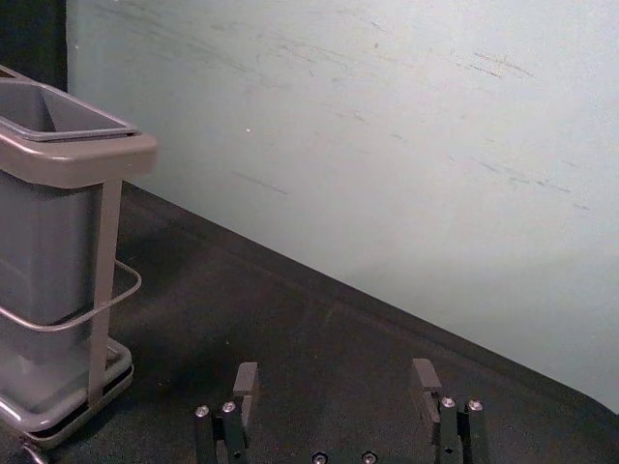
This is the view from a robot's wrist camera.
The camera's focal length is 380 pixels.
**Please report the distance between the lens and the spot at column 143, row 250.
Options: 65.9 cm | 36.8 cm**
36.8 cm

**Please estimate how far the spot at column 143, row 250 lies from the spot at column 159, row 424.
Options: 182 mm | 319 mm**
182 mm

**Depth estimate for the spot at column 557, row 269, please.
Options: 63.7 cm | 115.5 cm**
63.7 cm

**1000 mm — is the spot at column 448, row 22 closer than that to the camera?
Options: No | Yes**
Yes

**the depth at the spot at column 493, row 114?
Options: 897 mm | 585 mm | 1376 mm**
585 mm

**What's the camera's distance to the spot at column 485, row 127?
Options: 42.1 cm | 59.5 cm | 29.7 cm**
59.5 cm

